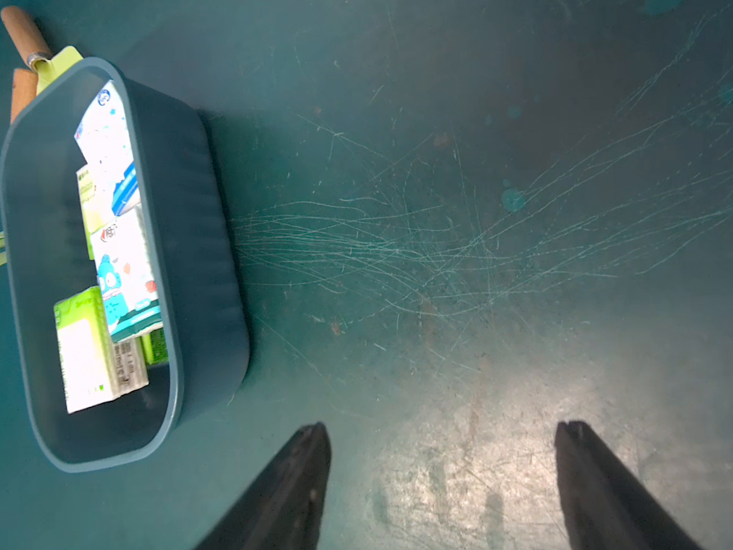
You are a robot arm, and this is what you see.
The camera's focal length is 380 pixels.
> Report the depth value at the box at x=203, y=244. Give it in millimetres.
284 mm.
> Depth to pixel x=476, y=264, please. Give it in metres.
0.210 m.
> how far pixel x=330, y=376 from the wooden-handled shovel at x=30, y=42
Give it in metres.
0.423 m.
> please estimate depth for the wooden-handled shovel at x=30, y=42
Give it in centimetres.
40.5 cm.
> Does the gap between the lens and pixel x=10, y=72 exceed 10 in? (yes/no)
Yes.
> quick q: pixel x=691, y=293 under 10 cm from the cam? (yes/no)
No.
